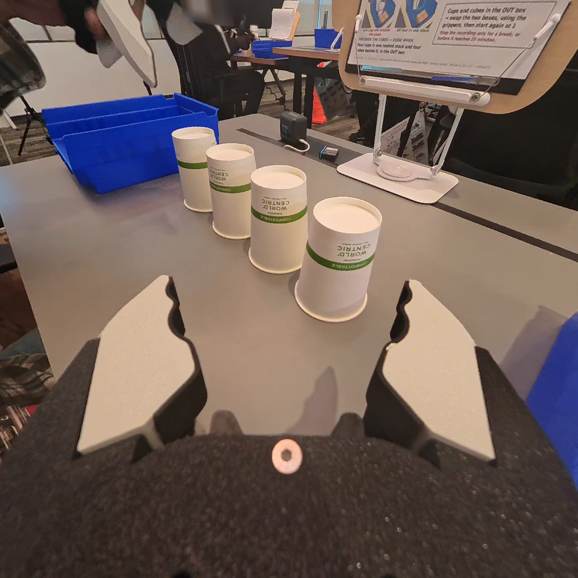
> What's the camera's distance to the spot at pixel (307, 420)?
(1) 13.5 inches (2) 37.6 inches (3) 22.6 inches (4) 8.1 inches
4
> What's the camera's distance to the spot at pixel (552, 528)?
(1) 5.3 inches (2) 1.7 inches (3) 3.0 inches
2
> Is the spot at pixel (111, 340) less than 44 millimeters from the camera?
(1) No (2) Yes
1
